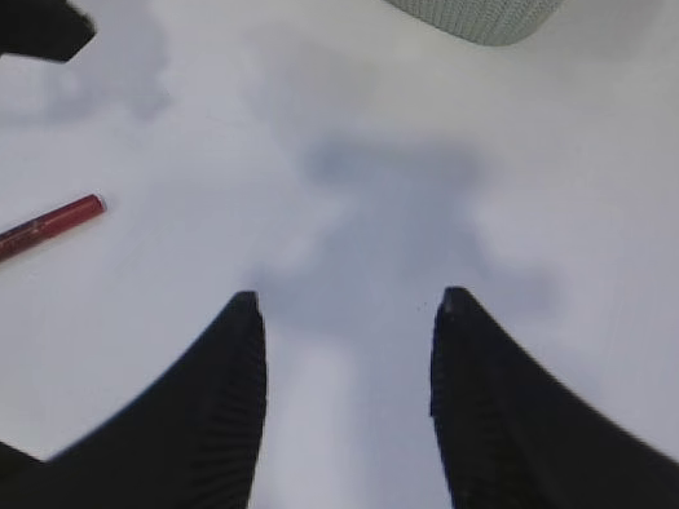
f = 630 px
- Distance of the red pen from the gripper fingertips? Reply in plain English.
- 301 millimeters, roughly.
